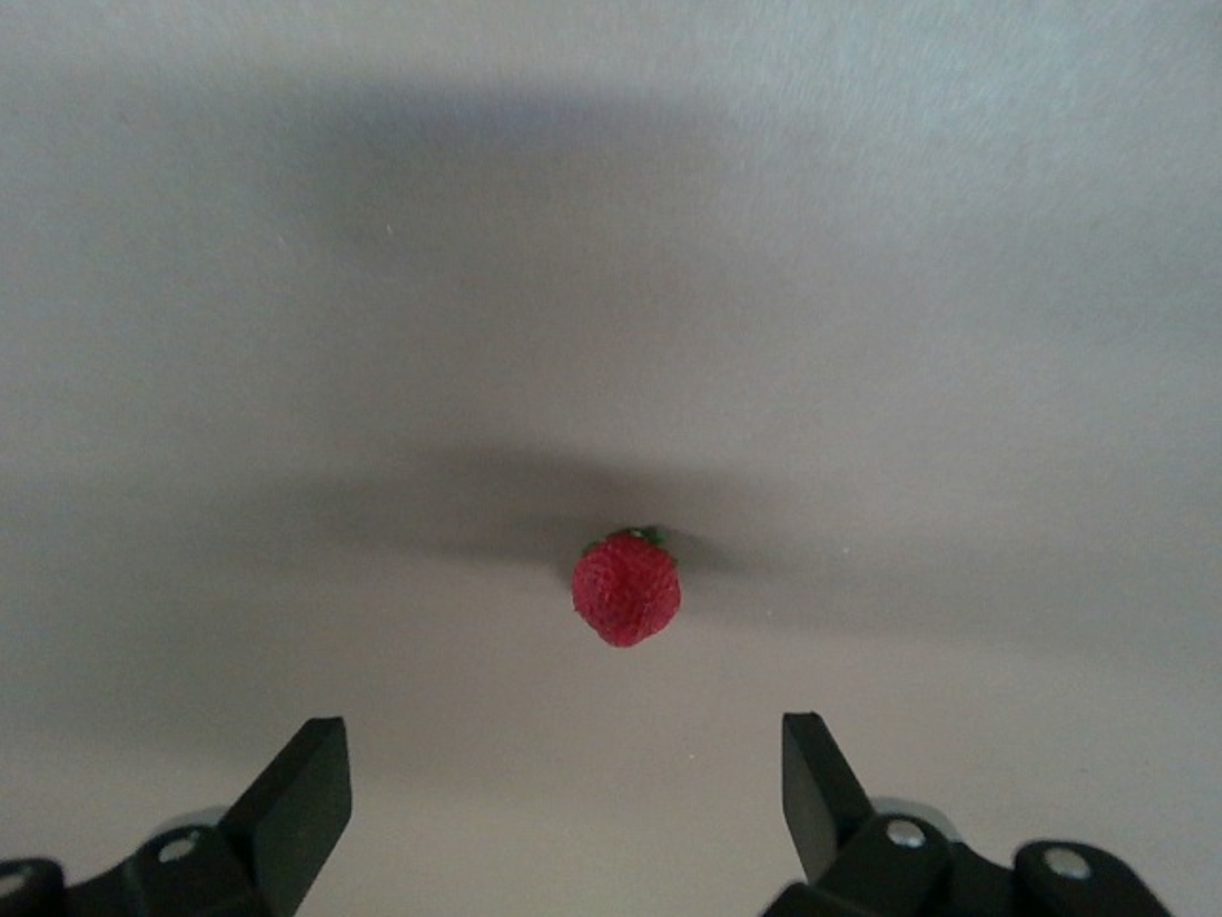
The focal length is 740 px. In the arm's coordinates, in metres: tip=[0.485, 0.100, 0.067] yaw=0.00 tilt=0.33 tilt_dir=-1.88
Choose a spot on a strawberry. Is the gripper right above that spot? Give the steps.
Strawberry: at (625, 577)
Where the gripper would land: (593, 602)
Gap right in the picture ~ 0.009 m
Gap up in the picture ~ 0.007 m
Picture right, in the arm's axes = (cos(yaw), sin(yaw)) = (cos(0.00), sin(0.00)) = (1.000, 0.000)
Picture up, in the arm's axes = (-sin(yaw), cos(yaw)) = (0.000, 1.000)
Move = gap right * picture right + gap up * picture up = 0.009 * (1.000, 0.000) + 0.007 * (0.000, 1.000) = (0.009, 0.007) m
Goal = tip + move = (0.485, 0.100) + (0.009, 0.007) = (0.494, 0.107) m
Distance to move = sqrt(0.009**2 + 0.007**2) = 0.011 m
Lined up (within 0.02 m)? 0.011 < 0.02, so yes
